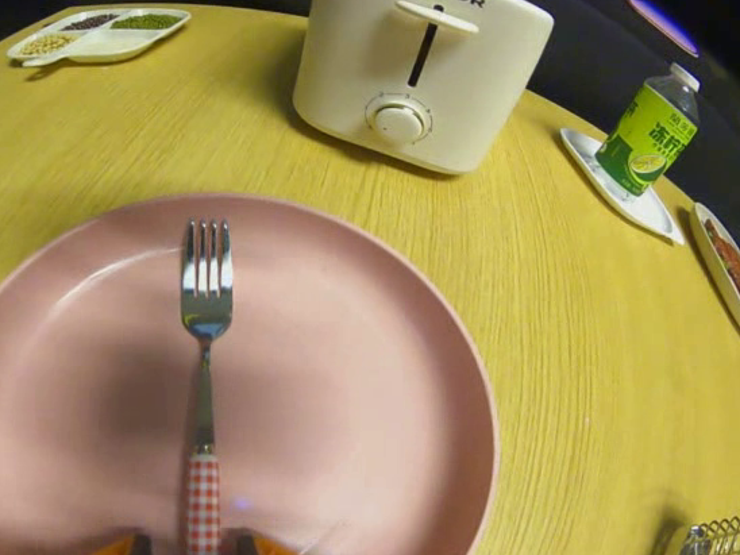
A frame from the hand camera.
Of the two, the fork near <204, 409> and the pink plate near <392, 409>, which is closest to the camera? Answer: It looks like the fork is nearer.
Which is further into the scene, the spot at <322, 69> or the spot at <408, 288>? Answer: The spot at <322, 69> is the farther one.
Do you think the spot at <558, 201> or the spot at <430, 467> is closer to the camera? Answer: The spot at <430, 467> sits closer.
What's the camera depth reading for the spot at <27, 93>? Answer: Roughly 260 mm from the viewpoint.
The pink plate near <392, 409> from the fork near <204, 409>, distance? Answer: Roughly 75 mm.
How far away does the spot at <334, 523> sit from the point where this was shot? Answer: 137 mm from the camera.
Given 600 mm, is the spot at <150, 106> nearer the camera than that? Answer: Yes
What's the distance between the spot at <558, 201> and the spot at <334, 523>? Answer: Somewhere around 316 mm.
